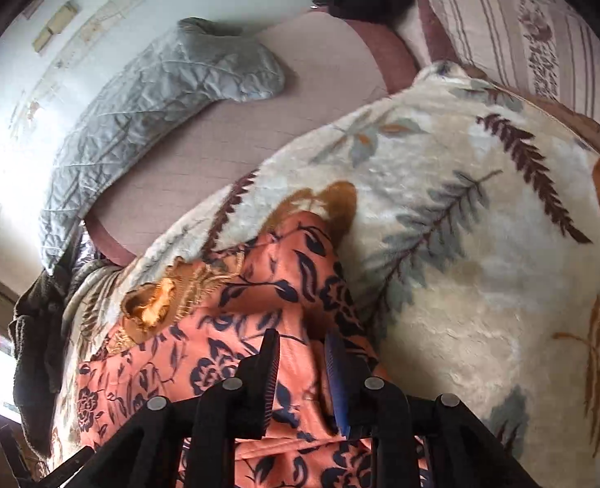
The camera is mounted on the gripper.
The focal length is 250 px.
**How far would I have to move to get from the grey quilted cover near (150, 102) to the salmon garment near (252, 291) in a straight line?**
31.5 cm

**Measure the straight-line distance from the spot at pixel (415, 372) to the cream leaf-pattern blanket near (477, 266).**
8.5 cm

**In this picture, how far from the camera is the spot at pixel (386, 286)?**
18.1 cm

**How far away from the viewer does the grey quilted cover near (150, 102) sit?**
27.9 cm

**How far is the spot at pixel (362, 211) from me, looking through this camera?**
23.1 cm

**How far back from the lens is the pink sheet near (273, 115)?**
37.8 cm

